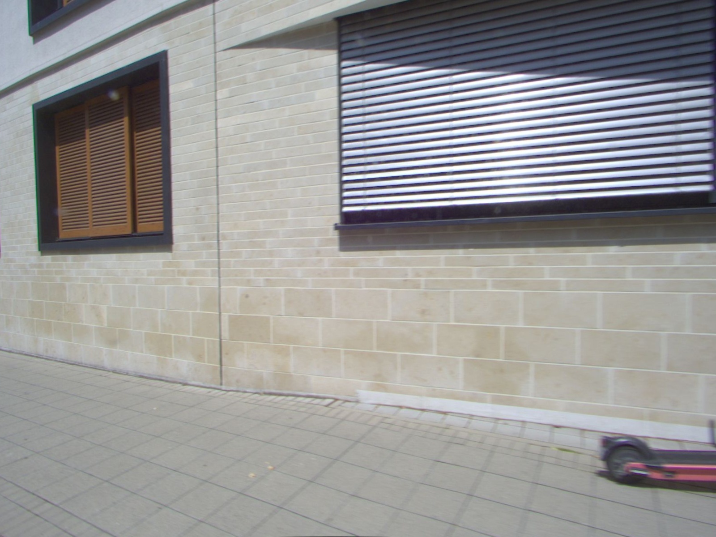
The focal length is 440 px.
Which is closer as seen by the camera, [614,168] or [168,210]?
[614,168]

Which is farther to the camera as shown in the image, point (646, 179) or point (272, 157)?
point (272, 157)

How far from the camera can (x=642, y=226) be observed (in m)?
3.28

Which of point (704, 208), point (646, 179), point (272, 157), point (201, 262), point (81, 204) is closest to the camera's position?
point (704, 208)

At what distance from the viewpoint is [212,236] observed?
4.54 metres

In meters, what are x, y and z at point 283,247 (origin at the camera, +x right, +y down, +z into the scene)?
(-0.72, -0.20, 4.22)

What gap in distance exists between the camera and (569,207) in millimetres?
3490

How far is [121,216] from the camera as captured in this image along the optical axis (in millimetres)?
5553

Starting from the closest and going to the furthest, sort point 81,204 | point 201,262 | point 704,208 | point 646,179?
point 704,208
point 646,179
point 201,262
point 81,204

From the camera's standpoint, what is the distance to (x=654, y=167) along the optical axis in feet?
10.7

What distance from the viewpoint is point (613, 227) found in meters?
3.33

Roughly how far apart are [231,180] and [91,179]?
2.76 meters

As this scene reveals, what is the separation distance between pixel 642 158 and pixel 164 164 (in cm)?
487

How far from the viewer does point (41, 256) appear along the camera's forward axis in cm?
628

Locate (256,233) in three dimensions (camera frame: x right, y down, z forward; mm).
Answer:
(-1017, -334, 4339)

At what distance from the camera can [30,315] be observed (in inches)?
255

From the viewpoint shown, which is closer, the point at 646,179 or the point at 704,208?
the point at 704,208

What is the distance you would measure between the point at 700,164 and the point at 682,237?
1.60ft

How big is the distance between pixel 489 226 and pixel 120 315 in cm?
446

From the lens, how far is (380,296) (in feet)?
12.8

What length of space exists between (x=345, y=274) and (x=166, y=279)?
89.3 inches

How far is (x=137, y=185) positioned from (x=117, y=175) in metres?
0.34

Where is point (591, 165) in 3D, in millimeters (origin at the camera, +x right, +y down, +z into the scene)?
(1708, -729, 3349)
